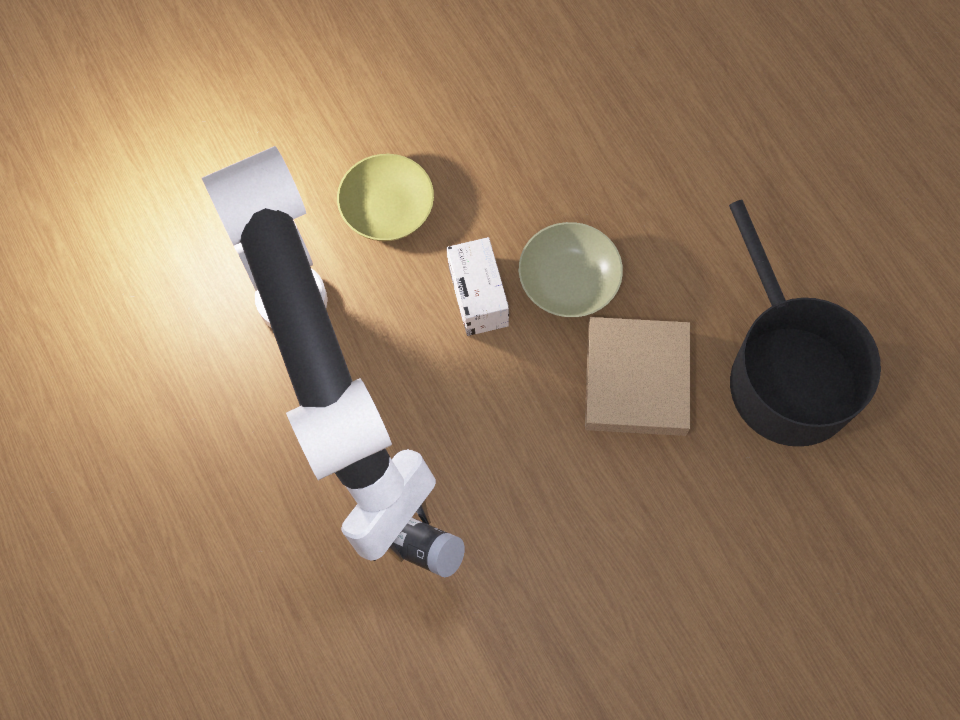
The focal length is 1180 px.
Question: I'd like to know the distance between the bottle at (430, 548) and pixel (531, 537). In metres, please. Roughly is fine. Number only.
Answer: 0.3

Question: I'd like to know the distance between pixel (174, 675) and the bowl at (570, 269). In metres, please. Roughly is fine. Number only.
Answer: 0.9

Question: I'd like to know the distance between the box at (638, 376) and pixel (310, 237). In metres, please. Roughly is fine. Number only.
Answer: 0.6

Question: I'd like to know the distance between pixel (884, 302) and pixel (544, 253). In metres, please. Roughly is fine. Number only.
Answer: 0.5

